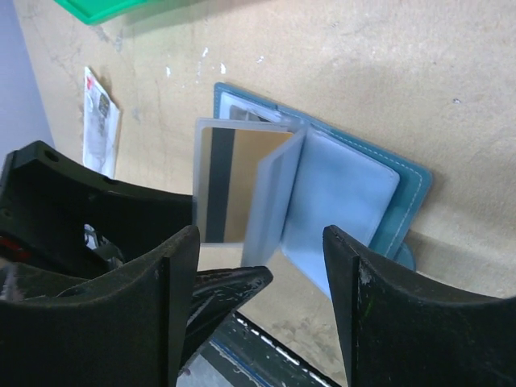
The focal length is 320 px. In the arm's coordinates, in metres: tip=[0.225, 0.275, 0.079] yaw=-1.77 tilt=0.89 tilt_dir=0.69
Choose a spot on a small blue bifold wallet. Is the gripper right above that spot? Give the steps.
Small blue bifold wallet: at (280, 175)
Spot straight below the gripper: (323, 200)
Offset right in the image ≈ -0.017 m
Offset up in the image ≈ 0.016 m
Image right, in the arm's axes = (cos(yaw), sin(yaw)) = (cos(-1.77), sin(-1.77)) = (-0.198, -0.980)
Image up, in the arm's axes = (-sin(yaw), cos(yaw)) = (0.980, -0.198)
Move = offset right × image right + offset up × image up = -0.017 × (-0.198, -0.980) + 0.016 × (0.980, -0.198) = (0.019, 0.013) m
New position = tip + move = (0.225, 0.275) + (0.019, 0.013) = (0.244, 0.288) m
Length of the move = √(0.019² + 0.013²) = 0.023 m
Lined up (within 0.02 m)? 0.023 ≥ 0.02, so no
